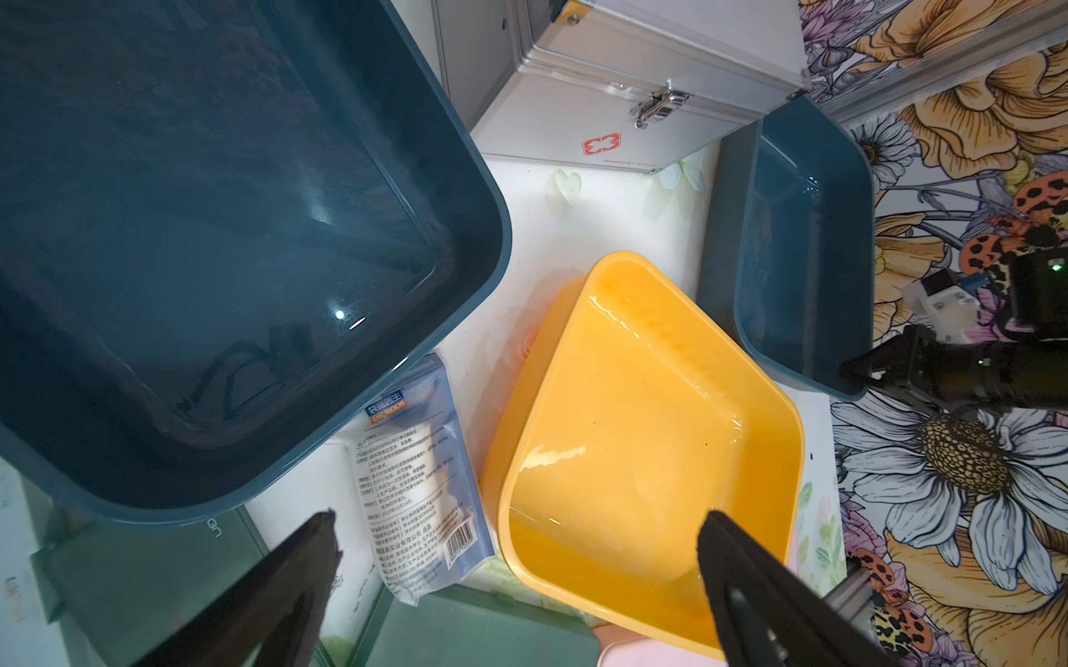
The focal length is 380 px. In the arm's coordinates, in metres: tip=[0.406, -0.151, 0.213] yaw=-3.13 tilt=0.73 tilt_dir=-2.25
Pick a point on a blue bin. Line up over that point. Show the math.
Blue bin: at (257, 230)
Going straight down, the gripper lands at: (392, 423)
Offset right in the picture ≈ -0.081 m
Offset up in the picture ≈ 0.118 m
Picture right, in the arm's axes = (cos(yaw), sin(yaw)) = (cos(-3.13), sin(-3.13)) = (-1.000, -0.012)
Picture up, in the arm's axes = (-sin(yaw), cos(yaw)) = (0.012, -1.000)
Move = offset right * picture right + offset up * picture up = -0.081 * (-1.000, -0.012) + 0.118 * (0.012, -1.000) = (0.082, -0.117) m
Target = tip + move = (0.406, -0.151) + (0.082, -0.117) = (0.488, -0.268) m
Length of the move = sqrt(0.082^2 + (-0.117)^2) = 0.143 m
Lined up before moving (within 0.02 m)? 0.143 >= 0.02, so no
